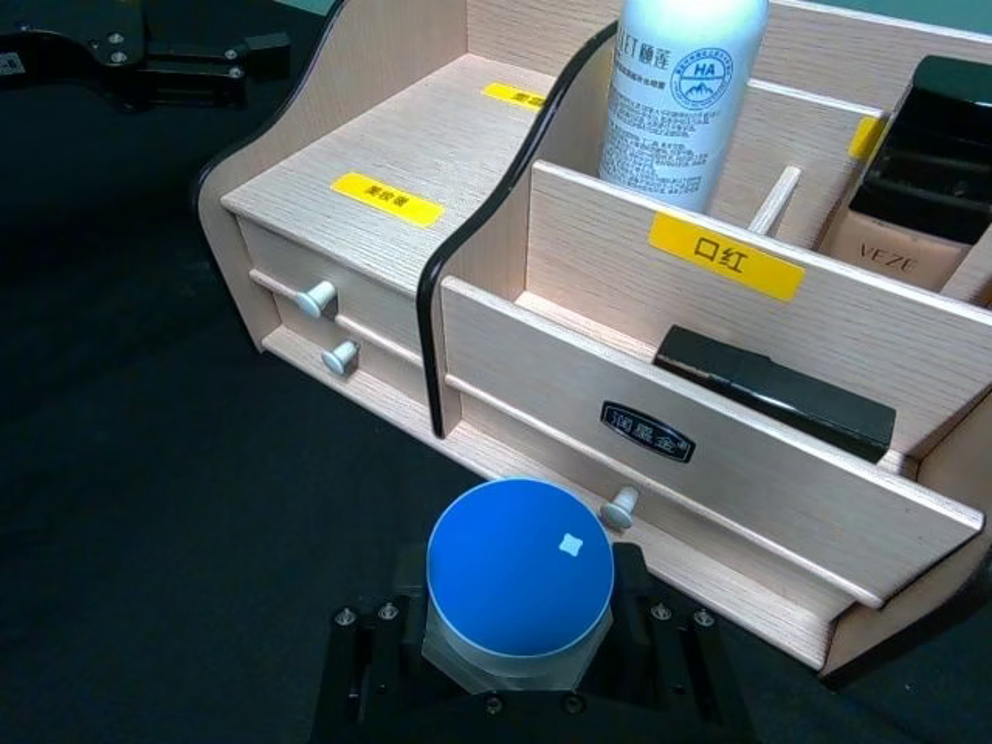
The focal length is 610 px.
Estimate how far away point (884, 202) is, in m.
0.19
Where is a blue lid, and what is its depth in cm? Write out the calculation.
Location: (518, 551)
Opposite edges: (428, 568), (613, 568)
Size in pixels = 613 − 428 = 185 px
Real size ≈ 4.7 cm
Depth = focal length × real size ÷ size in pixels = 610 × 4.7 ÷ 185 = 15.5 cm
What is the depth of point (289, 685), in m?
0.20
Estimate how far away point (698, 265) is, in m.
0.20
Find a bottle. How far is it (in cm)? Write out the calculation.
Location: (684, 55)
Opposite edges: (614, 70), (738, 108)
Size in pixels = √((738 − 614)² + (108 − 70)²) = 130 px
Real size ≈ 4.1 cm
Depth = focal length × real size ÷ size in pixels = 610 × 4.1 ÷ 130 = 19.2 cm
